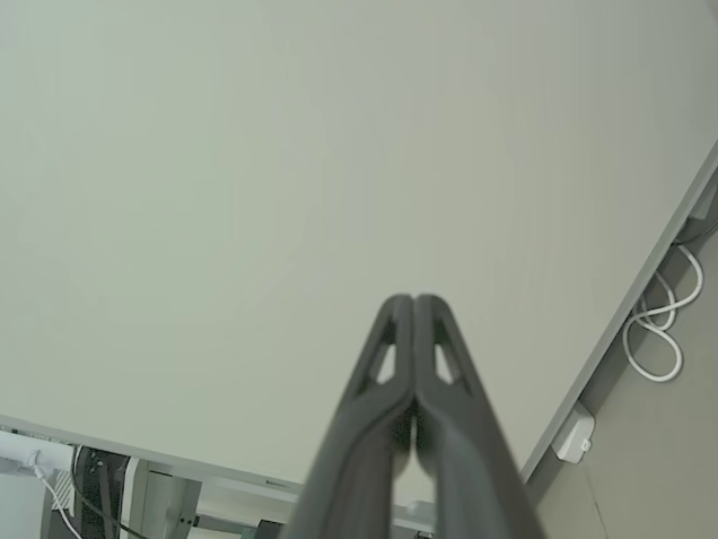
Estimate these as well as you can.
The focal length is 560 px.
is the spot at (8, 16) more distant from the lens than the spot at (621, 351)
No.
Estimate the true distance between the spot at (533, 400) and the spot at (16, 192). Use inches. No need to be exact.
32 inches.
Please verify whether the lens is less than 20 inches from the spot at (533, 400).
No.
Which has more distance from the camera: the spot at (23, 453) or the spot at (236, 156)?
The spot at (23, 453).
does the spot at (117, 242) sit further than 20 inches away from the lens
Yes.
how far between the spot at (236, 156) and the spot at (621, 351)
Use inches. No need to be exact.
27 inches.
